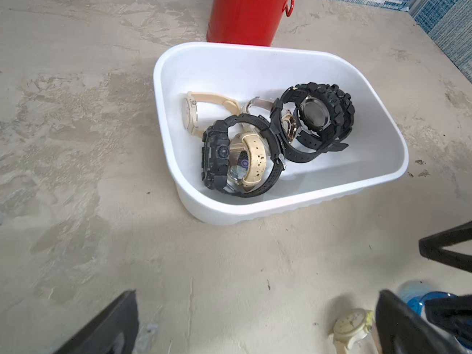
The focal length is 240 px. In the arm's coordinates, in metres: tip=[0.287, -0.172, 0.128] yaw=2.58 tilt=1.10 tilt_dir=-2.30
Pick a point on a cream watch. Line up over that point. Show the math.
Cream watch: at (196, 97)
Going straight down, the gripper lands at: (212, 319)
Gap right in the image ≈ -0.041 m
Gap up in the image ≈ 0.187 m
Image right, in the arm's axes = (cos(yaw), sin(yaw)) = (cos(2.58), sin(2.58)) = (-0.846, 0.533)
Image up, in the arm's axes = (-sin(yaw), cos(yaw)) = (-0.533, -0.846)
Move = gap right * image right + gap up * image up = -0.041 * (-0.846, 0.533) + 0.187 * (-0.533, -0.846) = (-0.065, -0.180) m
Target = tip + move = (0.287, -0.172) + (-0.065, -0.180) = (0.222, -0.352) m
Distance to move = sqrt((-0.065)^2 + (-0.180)^2) = 0.191 m
Lined up to begin with (within 0.02 m)? 0.191 >= 0.02, so no
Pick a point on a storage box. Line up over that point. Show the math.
Storage box: at (239, 71)
Going straight down, the gripper lands at: (212, 319)
Gap right in the image ≈ -0.001 m
Gap up in the image ≈ 0.213 m
Image right, in the arm's axes = (cos(yaw), sin(yaw)) = (cos(2.58), sin(2.58)) = (-0.846, 0.533)
Image up, in the arm's axes = (-sin(yaw), cos(yaw)) = (-0.533, -0.846)
Move = gap right * image right + gap up * image up = -0.001 * (-0.846, 0.533) + 0.213 * (-0.533, -0.846) = (-0.113, -0.181) m
Target = tip + move = (0.287, -0.172) + (-0.113, -0.181) = (0.174, -0.353) m
Distance to move = sqrt((-0.113)^2 + (-0.181)^2) = 0.213 m
Lined up to begin with (within 0.02 m)? 0.213 >= 0.02, so no
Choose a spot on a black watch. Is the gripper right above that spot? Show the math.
Black watch: at (314, 98)
Going straight down, the gripper lands at: (212, 319)
Gap right in the image ≈ 0.082 m
Gap up in the image ≈ 0.193 m
Image right, in the arm's axes = (cos(yaw), sin(yaw)) = (cos(2.58), sin(2.58)) = (-0.846, 0.533)
Image up, in the arm's axes = (-sin(yaw), cos(yaw)) = (-0.533, -0.846)
Move = gap right * image right + gap up * image up = 0.082 * (-0.846, 0.533) + 0.193 * (-0.533, -0.846) = (-0.172, -0.120) m
Target = tip + move = (0.287, -0.172) + (-0.172, -0.120) = (0.115, -0.292) m
Distance to move = sqrt((-0.172)^2 + (-0.120)^2) = 0.210 m
Lined up (within 0.02 m)? 0.210 >= 0.02, so no
